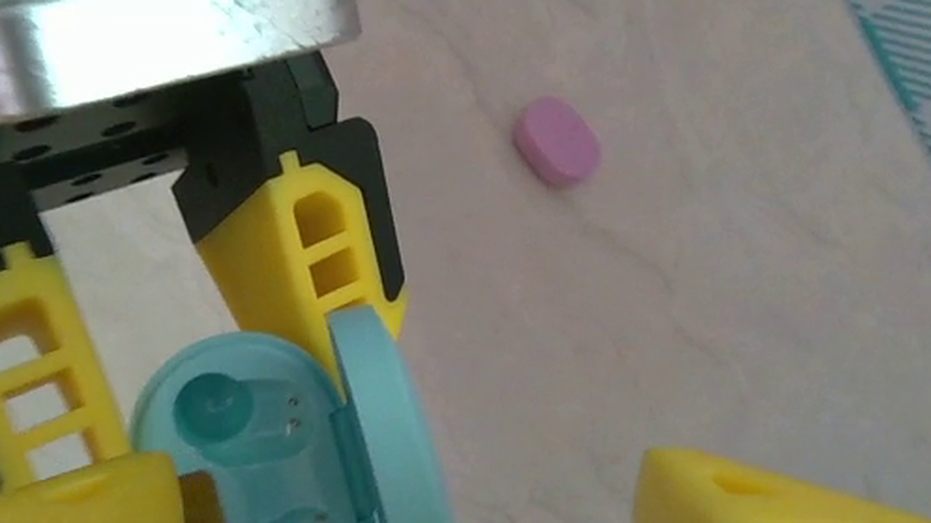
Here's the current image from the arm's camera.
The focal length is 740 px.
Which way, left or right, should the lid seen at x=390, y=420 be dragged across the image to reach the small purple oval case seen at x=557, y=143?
right

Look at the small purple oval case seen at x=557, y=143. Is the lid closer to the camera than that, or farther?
closer

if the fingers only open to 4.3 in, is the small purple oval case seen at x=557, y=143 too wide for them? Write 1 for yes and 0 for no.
0

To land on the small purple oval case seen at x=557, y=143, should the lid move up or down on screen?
up

